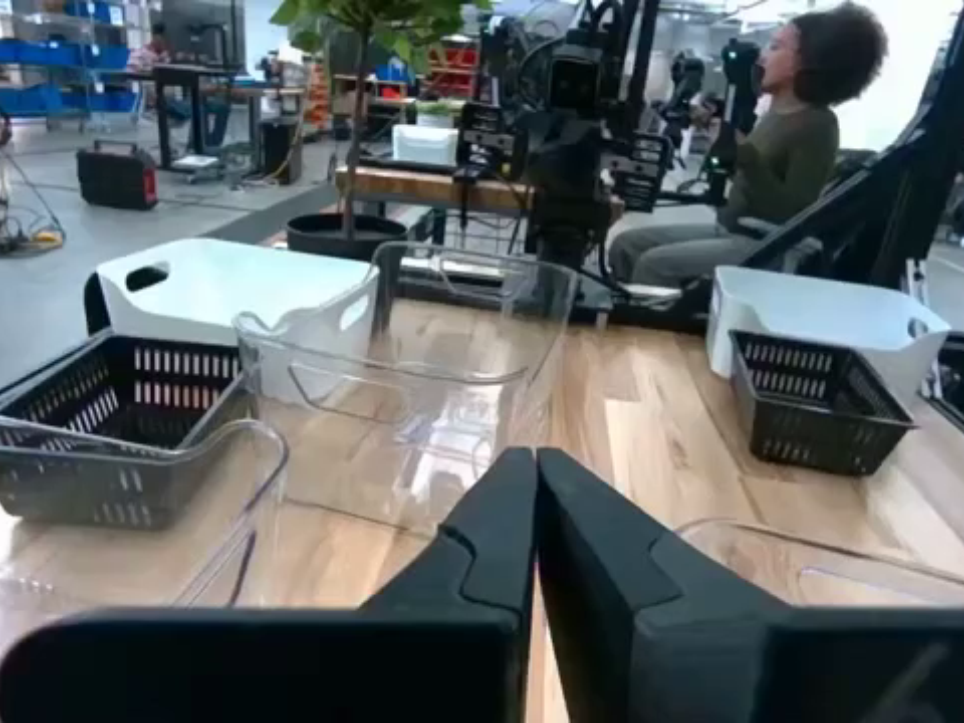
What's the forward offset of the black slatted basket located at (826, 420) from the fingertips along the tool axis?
33.2 centimeters
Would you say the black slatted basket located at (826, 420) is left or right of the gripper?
right
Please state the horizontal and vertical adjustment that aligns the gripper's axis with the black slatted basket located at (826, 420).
23.7 centimeters to the right, 14.1 centimeters down
